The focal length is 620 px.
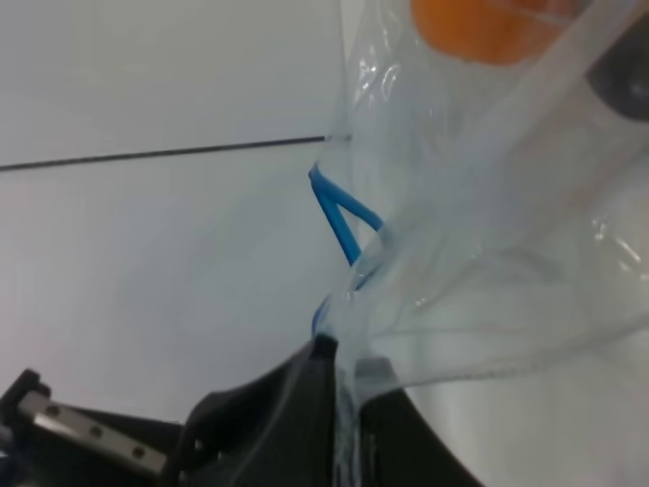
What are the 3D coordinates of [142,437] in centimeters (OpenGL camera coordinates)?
(-3.2, -3.4, -10.8)

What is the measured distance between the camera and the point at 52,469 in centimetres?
8.3

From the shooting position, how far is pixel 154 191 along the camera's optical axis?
0.58 m

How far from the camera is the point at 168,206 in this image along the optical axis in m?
0.58

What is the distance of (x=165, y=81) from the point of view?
22.31 inches

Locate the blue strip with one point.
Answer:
(340,217)

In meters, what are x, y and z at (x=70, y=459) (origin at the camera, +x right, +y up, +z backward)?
(-0.035, -0.030, -0.086)

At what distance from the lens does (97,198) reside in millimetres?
578

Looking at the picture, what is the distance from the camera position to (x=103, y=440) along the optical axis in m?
0.09

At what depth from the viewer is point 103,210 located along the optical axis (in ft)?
1.89

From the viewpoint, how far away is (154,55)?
21.88 inches
